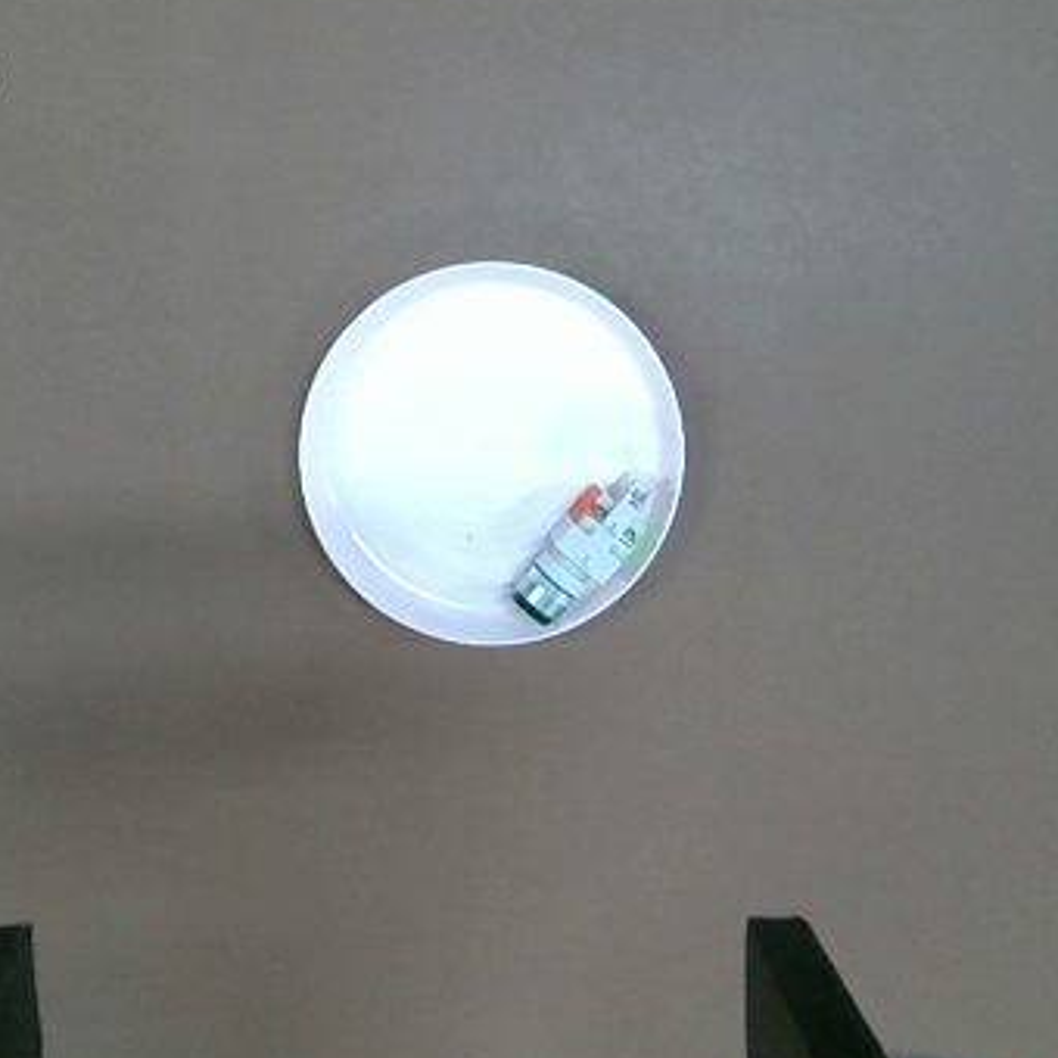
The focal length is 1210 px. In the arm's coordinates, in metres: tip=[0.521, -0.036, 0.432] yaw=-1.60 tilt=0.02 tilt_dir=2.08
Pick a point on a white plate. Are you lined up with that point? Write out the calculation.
White plate: at (465, 421)
Spot straight below the gripper: (455, 515)
Gap right in the image ≈ 0.005 m
Gap up in the image ≈ 0.046 m
Image right, in the arm's axes = (cos(yaw), sin(yaw)) = (cos(-1.60), sin(-1.60)) = (-0.029, -1.000)
Image up, in the arm's axes = (-sin(yaw), cos(yaw)) = (1.000, -0.029)
Move = gap right × image right + gap up × image up = 0.005 × (-0.029, -1.000) + 0.046 × (1.000, -0.029) = (0.046, -0.006) m
New position = tip + move = (0.521, -0.036) + (0.046, -0.006) = (0.567, -0.042) m
Length of the move = √(0.046² + (-0.006)²) = 0.046 m
Lined up (within 0.02 m)? 0.046 ≥ 0.02, so no
